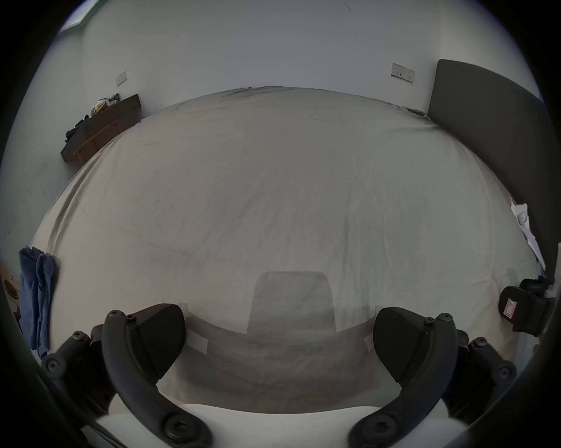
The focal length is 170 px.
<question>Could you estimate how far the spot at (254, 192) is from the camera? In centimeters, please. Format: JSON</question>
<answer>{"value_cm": 15.4}</answer>
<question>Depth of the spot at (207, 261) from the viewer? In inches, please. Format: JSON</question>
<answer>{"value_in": 4.3}</answer>
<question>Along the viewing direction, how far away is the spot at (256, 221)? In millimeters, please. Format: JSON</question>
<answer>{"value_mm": 132}</answer>
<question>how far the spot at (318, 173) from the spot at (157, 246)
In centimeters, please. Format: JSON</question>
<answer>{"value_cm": 17.4}</answer>
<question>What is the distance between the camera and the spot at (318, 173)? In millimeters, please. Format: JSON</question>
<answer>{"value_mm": 172}</answer>
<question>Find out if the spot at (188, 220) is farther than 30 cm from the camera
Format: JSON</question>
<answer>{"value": false}</answer>
